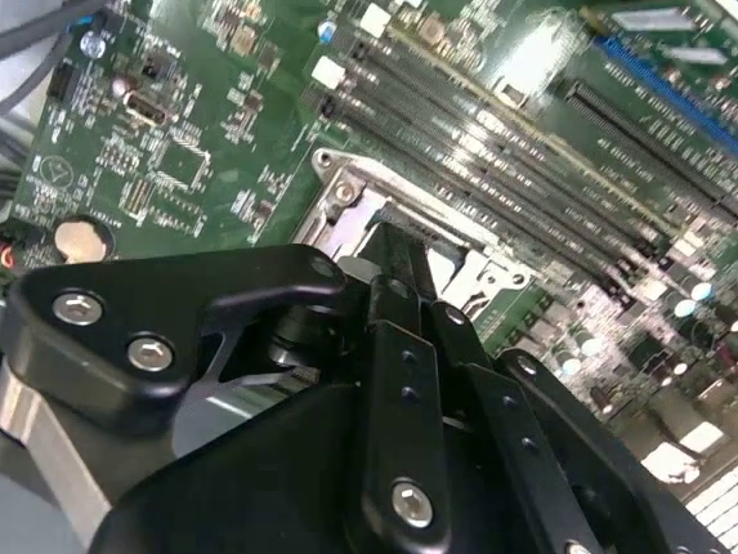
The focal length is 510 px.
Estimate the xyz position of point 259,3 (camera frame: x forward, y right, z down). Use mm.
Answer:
(171, -37, -92)

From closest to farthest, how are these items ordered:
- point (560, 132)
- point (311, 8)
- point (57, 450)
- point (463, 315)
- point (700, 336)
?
point (57, 450), point (463, 315), point (311, 8), point (560, 132), point (700, 336)

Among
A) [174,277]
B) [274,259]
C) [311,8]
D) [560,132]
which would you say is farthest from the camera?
[560,132]

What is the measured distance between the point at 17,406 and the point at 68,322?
0.01m

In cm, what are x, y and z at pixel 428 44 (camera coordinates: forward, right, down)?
(17.7, 2.0, -8.0)

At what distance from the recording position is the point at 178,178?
19.7cm

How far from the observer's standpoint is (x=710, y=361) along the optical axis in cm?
23.4

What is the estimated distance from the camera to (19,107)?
19.7cm

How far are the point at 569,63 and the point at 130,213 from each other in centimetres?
17.6

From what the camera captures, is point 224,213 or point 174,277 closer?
point 174,277

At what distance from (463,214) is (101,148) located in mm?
142

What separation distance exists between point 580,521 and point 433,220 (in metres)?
0.14

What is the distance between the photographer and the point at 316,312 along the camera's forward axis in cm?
10.8

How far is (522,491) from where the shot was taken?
0.240 feet

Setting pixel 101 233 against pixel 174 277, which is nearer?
pixel 174 277

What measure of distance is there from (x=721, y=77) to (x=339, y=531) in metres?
0.15

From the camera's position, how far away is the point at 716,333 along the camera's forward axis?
222 millimetres

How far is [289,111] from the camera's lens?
0.19 meters

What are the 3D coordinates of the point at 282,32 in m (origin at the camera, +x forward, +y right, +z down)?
(0.175, -0.030, -0.084)

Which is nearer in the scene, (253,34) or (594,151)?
(253,34)

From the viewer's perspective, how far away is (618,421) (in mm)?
252

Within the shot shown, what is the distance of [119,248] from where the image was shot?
0.687 ft

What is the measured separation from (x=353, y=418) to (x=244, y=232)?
14.2cm
